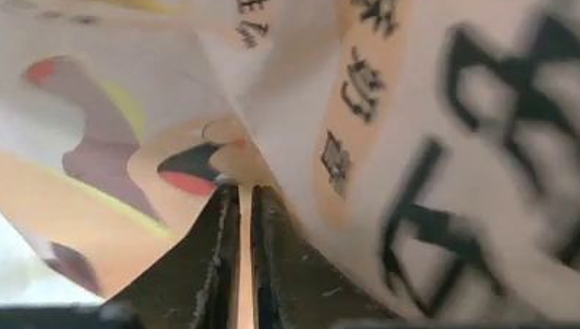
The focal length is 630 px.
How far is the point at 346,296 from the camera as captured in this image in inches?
3.40

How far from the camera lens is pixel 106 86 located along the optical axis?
217 millimetres

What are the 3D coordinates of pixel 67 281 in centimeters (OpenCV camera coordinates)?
(-8.8, 4.6, 24.5)

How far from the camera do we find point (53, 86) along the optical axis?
212 mm

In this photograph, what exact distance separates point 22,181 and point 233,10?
0.097 metres

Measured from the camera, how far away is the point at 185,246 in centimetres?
10.5

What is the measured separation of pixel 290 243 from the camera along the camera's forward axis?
0.352 ft

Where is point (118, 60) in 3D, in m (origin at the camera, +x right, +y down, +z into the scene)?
(-0.060, -0.036, 0.214)

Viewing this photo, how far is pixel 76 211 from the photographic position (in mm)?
233

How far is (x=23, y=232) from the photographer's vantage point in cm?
22.5

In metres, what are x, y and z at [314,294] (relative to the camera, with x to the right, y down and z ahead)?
(0.003, 0.017, 0.086)

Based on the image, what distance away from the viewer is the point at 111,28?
21.0cm

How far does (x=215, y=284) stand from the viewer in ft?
0.305
